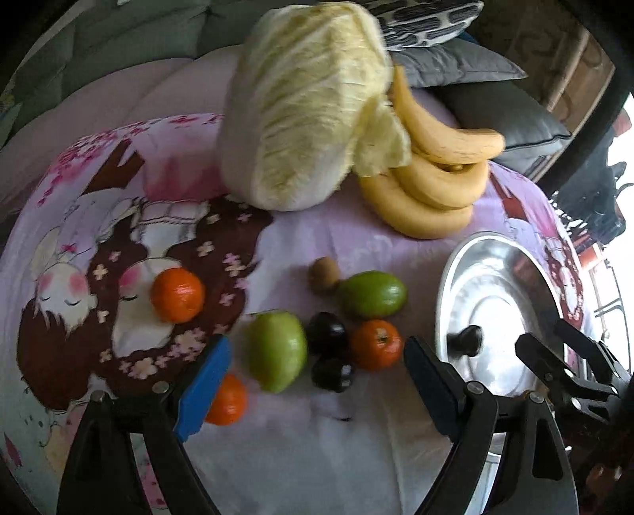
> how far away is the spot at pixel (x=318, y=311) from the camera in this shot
Somewhere near 18.3 cm.
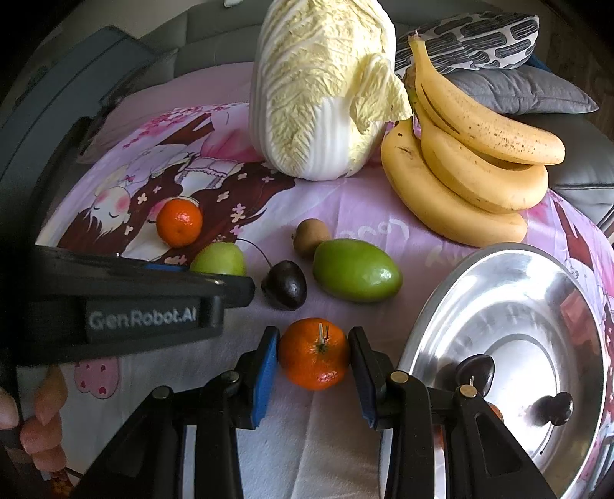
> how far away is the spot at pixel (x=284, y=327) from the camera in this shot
Somewhere near 14.1 cm.
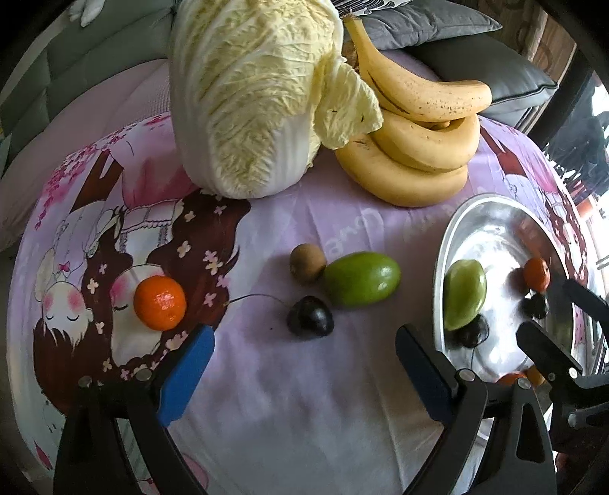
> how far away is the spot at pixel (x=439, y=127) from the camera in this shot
Somewhere near 16.2 cm.
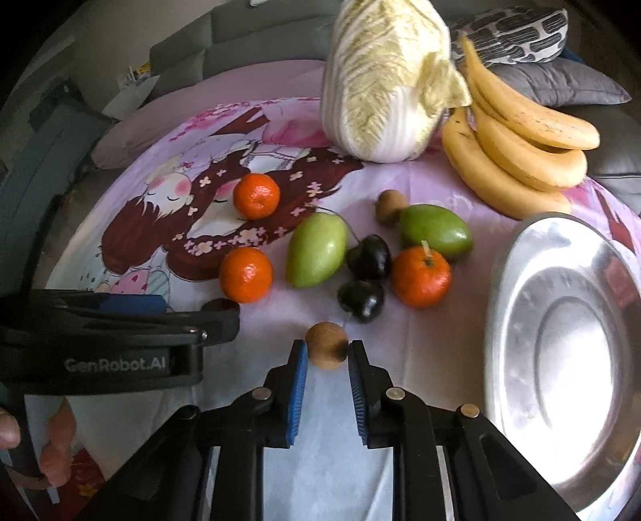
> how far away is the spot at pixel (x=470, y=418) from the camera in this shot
Somewhere near 6.0 cm.
